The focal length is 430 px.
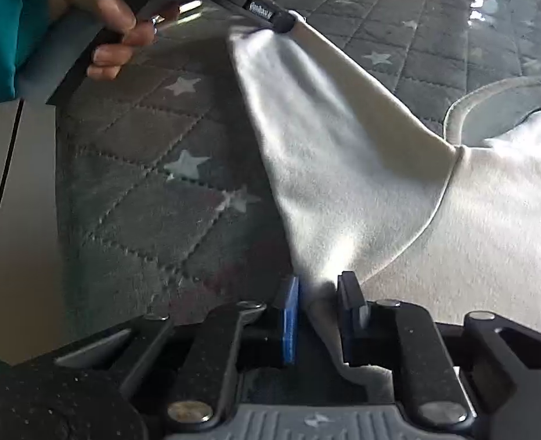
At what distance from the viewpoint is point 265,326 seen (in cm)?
10.3

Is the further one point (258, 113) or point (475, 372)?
point (258, 113)

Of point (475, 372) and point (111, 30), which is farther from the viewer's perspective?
point (111, 30)

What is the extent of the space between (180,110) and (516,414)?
26.8 centimetres

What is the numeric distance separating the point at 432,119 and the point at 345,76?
0.068 metres

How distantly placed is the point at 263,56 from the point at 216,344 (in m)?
0.251

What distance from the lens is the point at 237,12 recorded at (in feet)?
0.799

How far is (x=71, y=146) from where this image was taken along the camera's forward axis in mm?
257

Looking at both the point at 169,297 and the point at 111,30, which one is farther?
the point at 111,30

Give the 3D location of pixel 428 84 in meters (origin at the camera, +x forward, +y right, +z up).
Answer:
(0.301, 0.119, 0.102)

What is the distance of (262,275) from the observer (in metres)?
0.187

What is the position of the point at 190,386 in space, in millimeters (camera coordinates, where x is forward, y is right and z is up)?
(66, -13, -27)

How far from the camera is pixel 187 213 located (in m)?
0.214

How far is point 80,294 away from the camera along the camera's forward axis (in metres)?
0.182

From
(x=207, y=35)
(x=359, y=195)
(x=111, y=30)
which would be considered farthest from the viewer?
(x=207, y=35)

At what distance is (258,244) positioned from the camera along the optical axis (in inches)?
7.83

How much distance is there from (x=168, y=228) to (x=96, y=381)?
0.147 meters

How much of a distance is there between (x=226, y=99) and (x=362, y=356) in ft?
0.743

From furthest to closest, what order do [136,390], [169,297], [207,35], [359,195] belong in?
[207,35] > [359,195] > [169,297] > [136,390]

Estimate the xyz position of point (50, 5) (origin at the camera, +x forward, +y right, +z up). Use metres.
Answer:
(0.218, -0.140, 0.127)

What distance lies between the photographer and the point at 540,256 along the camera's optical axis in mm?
181

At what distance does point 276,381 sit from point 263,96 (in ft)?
0.576

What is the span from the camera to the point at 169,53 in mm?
342
